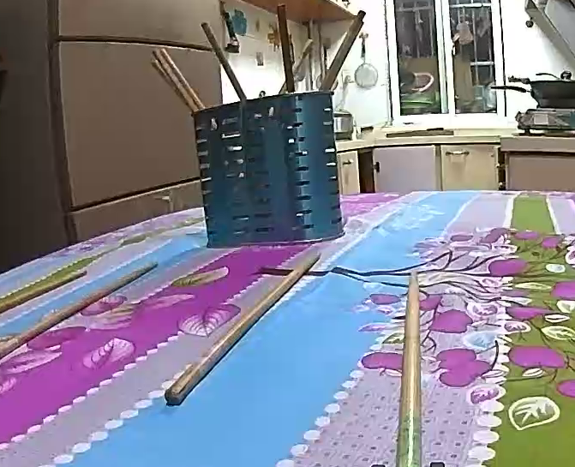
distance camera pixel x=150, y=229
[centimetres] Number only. 80.0
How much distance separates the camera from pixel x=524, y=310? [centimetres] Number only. 23.3
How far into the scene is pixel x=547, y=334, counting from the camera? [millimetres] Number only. 205
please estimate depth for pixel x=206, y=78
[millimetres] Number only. 1364
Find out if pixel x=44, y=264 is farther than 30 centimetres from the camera Yep
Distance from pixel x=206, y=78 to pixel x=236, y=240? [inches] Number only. 37.8
